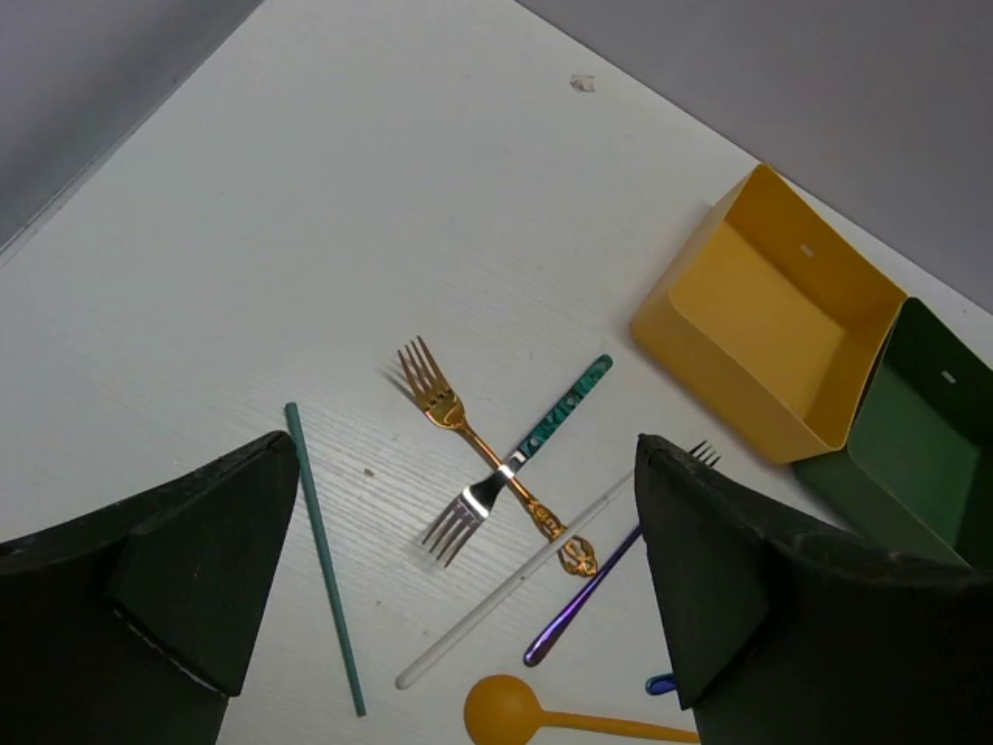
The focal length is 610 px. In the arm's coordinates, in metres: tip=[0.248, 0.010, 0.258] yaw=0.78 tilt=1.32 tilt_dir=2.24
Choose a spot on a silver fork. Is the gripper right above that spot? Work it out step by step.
Silver fork: at (470, 508)
Going straight down, the gripper lands at: (323, 562)
Offset right in the picture ≈ 0.092 m
Offset up in the picture ≈ 0.039 m
Picture right, in the arm's axes = (cos(yaw), sin(yaw)) = (cos(0.78), sin(0.78)) = (0.711, 0.703)
Picture up, in the arm's axes = (-sin(yaw), cos(yaw)) = (-0.703, 0.711)
Move = offset right × picture right + offset up × picture up = 0.092 × (0.711, 0.703) + 0.039 × (-0.703, 0.711) = (0.038, 0.092) m
New position = tip + move = (0.248, 0.010) + (0.038, 0.092) = (0.286, 0.102) m
Distance to move = √(0.038² + 0.092²) = 0.100 m
Lined up (within 0.02 m)? 0.100 ≥ 0.02, so no
